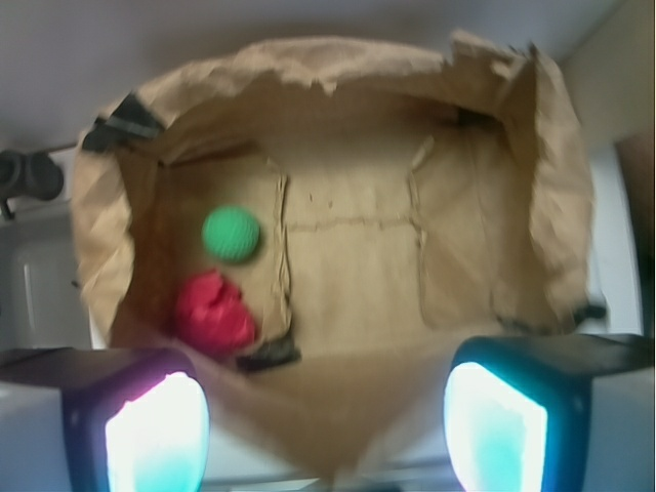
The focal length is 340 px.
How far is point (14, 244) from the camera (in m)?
0.304
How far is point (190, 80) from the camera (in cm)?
16.4
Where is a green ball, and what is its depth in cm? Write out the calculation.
Location: (231, 231)
Edge pixels: (202, 234), (258, 234)
Size in the image = 258 - 202 = 56 px
Actual size ≈ 4.0 cm
Depth = focal length * actual size / size in the image = 340 * 4.0 / 56 = 24.3 cm
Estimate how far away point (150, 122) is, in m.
0.165
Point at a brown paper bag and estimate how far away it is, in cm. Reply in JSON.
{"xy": [415, 185], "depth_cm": 25.6}
